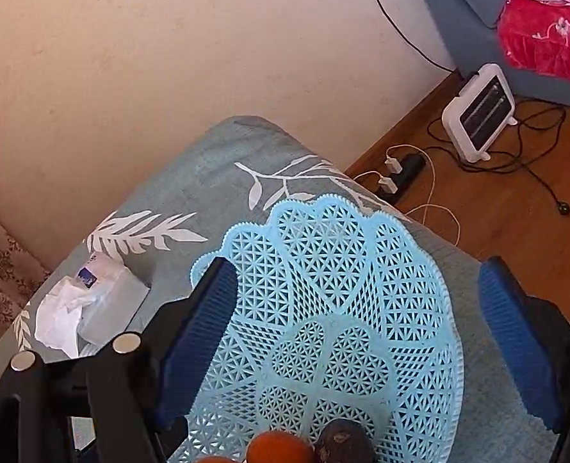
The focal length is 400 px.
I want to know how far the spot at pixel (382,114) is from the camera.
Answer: 1453mm
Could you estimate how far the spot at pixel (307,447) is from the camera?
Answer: 192mm
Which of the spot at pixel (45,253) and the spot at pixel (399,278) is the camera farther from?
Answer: the spot at pixel (45,253)
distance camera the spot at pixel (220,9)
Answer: 1078mm
